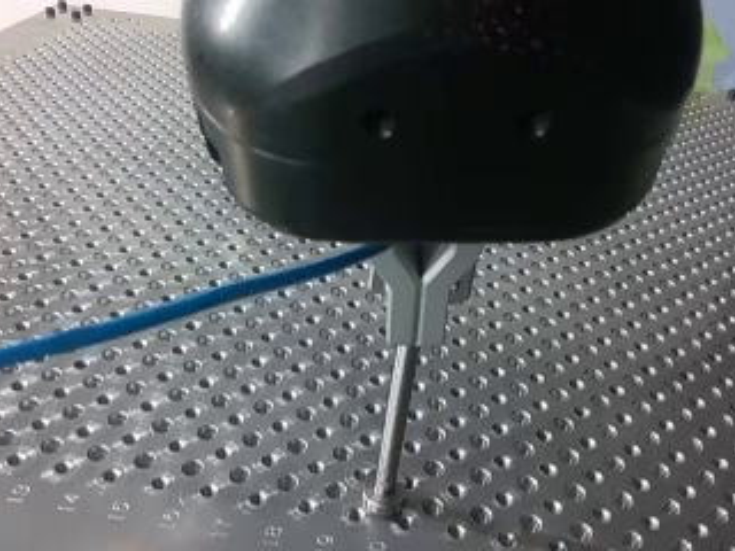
- For this image, determine the depth of the point at (136, 347). Use m. Return JSON.
- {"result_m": 0.348}
- The point at (357, 437) and the point at (492, 258): which of them is farther from the lens? Return JSON.
- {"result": "point at (492, 258)"}
- Is the point at (31, 92) or the point at (24, 398) the nearer one? Return JSON.
- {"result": "point at (24, 398)"}
- Need depth of the point at (214, 274) from the camera. Use m. Return JSON.
- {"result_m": 0.403}
- Depth of the point at (497, 354) from the viewer, in m? Return JSON.
- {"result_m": 0.366}
